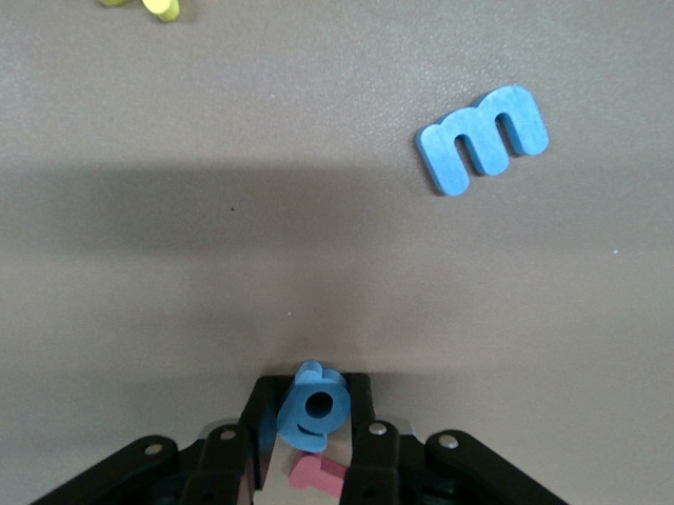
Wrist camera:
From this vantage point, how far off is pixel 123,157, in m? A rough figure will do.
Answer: 0.13
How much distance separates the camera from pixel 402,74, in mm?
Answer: 127
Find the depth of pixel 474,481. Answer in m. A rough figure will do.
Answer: 0.09
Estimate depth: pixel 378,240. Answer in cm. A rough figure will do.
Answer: 14
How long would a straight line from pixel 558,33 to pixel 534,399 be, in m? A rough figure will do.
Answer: 0.13
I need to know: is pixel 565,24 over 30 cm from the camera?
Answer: no
